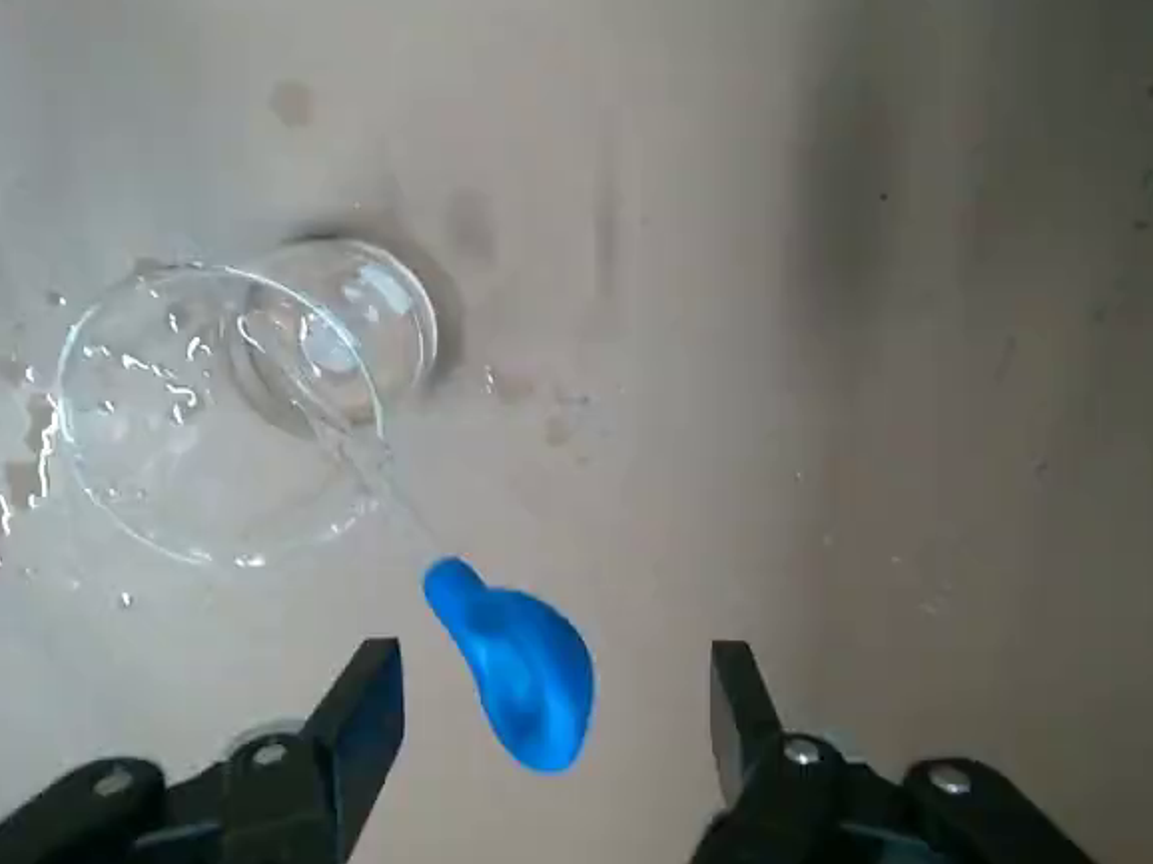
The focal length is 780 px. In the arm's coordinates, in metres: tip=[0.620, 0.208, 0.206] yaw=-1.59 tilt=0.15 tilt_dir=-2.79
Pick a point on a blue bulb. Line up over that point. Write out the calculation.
Blue bulb: at (527, 657)
Going straight down, the gripper lands at: (560, 663)
Error right in the picture ≈ -0.007 m
Error up in the picture ≈ 0.001 m
Picture right, in the arm's axes = (cos(yaw), sin(yaw)) = (cos(-1.59), sin(-1.59)) = (-0.019, -1.000)
Picture up, in the arm's axes = (-sin(yaw), cos(yaw)) = (1.000, -0.019)
Move = error right × picture right + error up × picture up = -0.007 × (-0.019, -1.000) + 0.001 × (1.000, -0.019) = (0.001, 0.007) m
Goal = tip + move = (0.620, 0.208) + (0.001, 0.007) = (0.621, 0.215) m
Distance to move = √(0.001² + 0.007²) = 0.007 m
Already lined up (within 0.02 m)? 0.007 < 0.02, so yes
